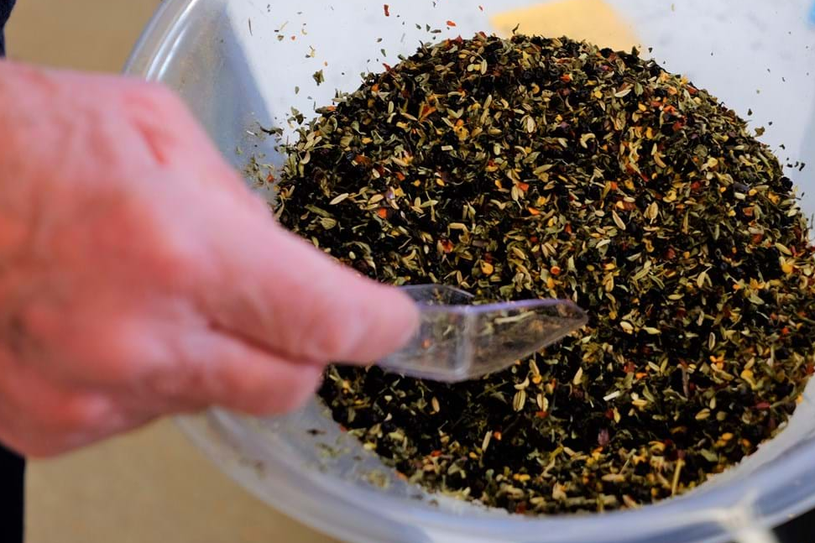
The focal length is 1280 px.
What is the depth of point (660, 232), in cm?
43.5
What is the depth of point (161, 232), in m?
0.276
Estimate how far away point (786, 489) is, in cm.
34.1
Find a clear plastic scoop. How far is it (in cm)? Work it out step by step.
Pixel: (478, 333)
Edges: (377, 363), (586, 315)
Apparent size = sqrt((586 - 377)^2 + (363 - 315)^2) = 214 px
Physical size ≈ 6.5 cm
Depth = focal length * physical size / apparent size = 1280 * 6.5 / 214 = 38.9 cm
